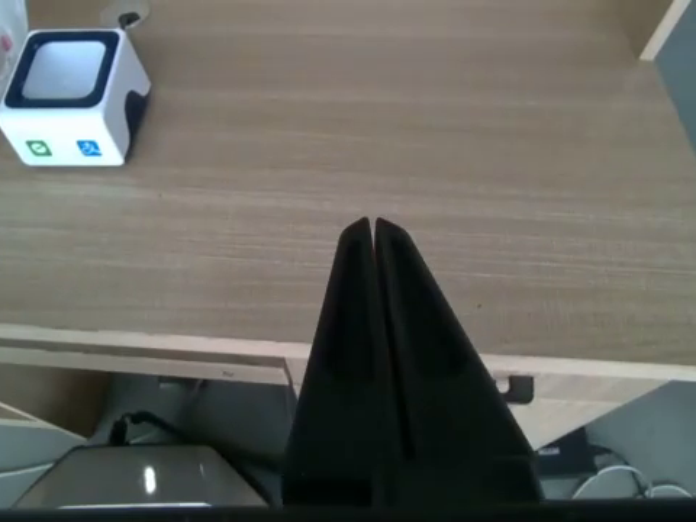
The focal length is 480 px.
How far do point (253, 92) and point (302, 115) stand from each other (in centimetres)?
6.3

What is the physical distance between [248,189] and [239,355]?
0.144 m

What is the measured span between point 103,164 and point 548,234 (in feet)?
1.298

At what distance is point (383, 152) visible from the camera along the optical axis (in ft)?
1.442

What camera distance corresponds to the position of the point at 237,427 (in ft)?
3.189

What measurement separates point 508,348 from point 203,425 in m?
0.800

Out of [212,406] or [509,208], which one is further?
[212,406]

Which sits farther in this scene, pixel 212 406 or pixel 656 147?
pixel 212 406

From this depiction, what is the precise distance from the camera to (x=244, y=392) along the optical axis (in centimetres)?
102.8

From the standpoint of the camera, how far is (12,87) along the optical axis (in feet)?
1.296

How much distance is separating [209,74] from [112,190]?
17.1 centimetres

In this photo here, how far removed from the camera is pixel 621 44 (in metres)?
0.540

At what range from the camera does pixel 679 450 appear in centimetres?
103.1

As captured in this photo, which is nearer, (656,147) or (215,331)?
(215,331)

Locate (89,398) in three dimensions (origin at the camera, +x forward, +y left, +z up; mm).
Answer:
(978, 547, -290)

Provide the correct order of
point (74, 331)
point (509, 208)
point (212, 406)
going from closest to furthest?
point (74, 331) < point (509, 208) < point (212, 406)

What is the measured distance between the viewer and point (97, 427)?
969 millimetres

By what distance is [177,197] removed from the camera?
0.404m

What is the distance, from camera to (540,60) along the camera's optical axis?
0.520 m

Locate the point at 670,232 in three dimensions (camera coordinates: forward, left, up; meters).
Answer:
(0.412, -0.275, 0.024)

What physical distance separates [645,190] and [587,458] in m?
0.781

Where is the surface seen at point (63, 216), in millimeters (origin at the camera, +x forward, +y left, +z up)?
(391, 242, 38)

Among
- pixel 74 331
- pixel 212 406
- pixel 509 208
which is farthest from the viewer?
pixel 212 406
